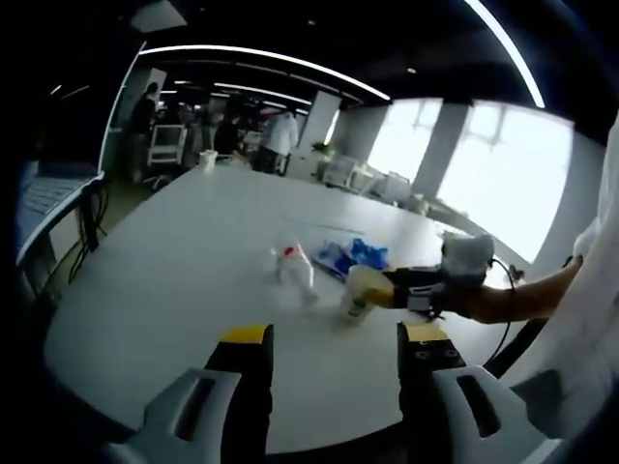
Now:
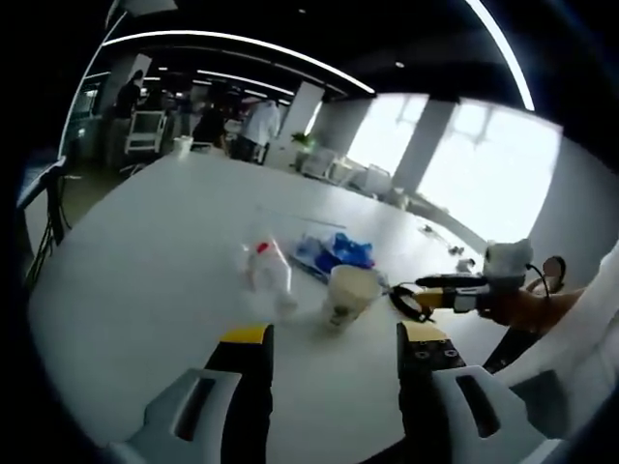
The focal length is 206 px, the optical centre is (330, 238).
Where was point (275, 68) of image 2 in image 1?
[290, 78]
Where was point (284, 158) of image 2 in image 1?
[306, 167]
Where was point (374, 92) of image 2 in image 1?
[390, 98]
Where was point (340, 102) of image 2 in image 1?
[357, 110]
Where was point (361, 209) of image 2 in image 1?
[381, 216]
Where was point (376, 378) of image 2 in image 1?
[386, 365]
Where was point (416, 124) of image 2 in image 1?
[432, 128]
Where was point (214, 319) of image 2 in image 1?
[246, 310]
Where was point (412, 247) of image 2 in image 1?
[429, 252]
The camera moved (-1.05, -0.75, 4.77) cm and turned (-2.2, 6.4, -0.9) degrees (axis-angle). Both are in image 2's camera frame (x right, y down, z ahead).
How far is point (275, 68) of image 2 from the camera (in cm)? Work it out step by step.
In image 1: (290, 78)
Lens distortion: too large to triangulate
Estimated depth: about 371.7 cm
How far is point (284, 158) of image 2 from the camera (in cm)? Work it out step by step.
In image 1: (306, 167)
Lens distortion: too large to triangulate
Estimated depth: about 307.2 cm
